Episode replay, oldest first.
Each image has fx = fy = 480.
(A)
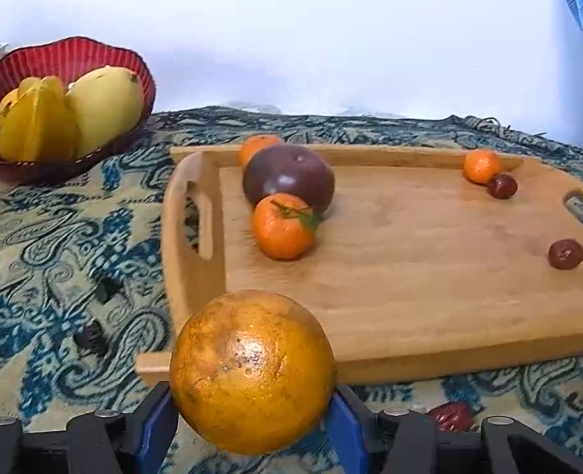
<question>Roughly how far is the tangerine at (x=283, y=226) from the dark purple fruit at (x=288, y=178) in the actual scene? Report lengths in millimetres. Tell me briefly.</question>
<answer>Straight line: 45 mm.</answer>
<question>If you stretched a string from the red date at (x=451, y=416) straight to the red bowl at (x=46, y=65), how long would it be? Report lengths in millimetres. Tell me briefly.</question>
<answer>Looks like 576 mm.</answer>
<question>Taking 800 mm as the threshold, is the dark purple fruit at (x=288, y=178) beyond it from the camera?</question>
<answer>No</answer>
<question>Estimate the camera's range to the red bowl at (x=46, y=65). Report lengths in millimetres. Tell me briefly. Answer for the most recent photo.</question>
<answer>Roughly 514 mm from the viewpoint.</answer>
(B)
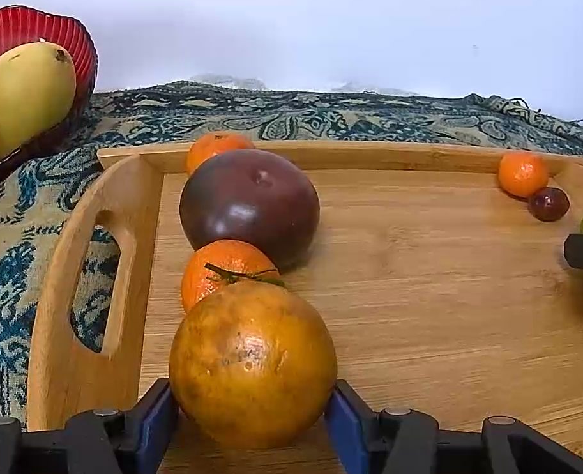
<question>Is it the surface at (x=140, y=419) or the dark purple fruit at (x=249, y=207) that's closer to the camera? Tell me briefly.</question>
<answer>Should be the surface at (x=140, y=419).</answer>
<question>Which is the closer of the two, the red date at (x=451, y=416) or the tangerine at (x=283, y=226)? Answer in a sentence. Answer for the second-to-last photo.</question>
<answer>The red date is nearer the lens.</answer>
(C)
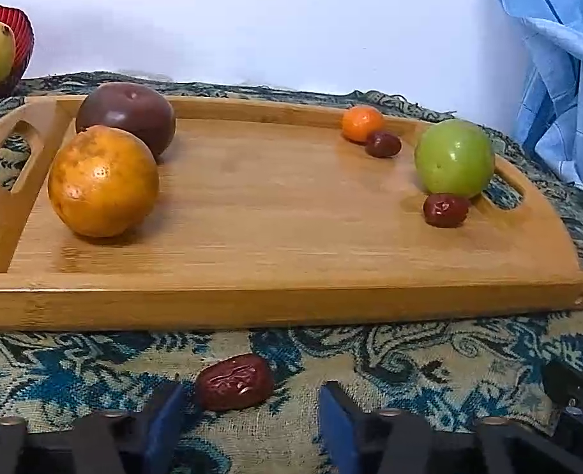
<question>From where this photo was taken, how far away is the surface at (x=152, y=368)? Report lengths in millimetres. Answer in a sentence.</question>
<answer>The camera is 174 mm from the surface at (x=152, y=368).</answer>
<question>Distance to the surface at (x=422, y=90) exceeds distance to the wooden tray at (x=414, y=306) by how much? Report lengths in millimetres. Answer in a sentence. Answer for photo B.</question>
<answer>That's about 387 mm.</answer>
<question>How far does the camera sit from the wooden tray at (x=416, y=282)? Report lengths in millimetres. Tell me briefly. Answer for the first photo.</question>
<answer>Roughly 292 mm from the viewpoint.</answer>
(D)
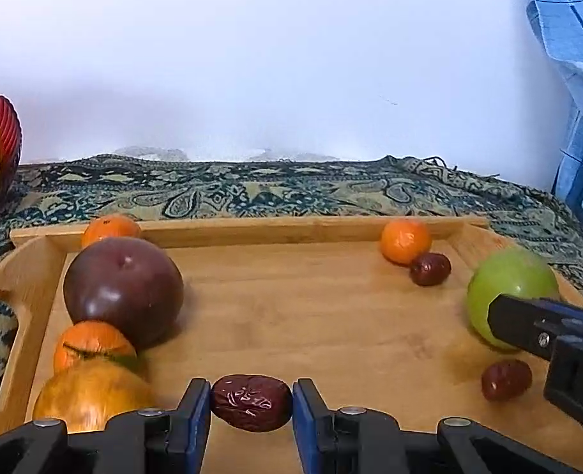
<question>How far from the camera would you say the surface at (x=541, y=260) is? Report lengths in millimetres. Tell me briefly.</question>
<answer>Somewhere near 256 mm.</answer>
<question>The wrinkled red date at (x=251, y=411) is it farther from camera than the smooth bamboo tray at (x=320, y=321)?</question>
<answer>No</answer>
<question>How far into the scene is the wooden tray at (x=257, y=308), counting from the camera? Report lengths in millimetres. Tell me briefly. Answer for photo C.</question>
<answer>191 mm or so.</answer>
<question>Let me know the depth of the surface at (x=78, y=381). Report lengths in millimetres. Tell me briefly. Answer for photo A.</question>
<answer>222 mm, roughly.</answer>
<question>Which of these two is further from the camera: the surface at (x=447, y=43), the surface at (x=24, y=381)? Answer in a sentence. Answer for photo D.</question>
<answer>The surface at (x=447, y=43) is farther.</answer>
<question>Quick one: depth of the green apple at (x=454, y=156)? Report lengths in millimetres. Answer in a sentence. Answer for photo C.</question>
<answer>It's roughly 311 mm from the lens.</answer>
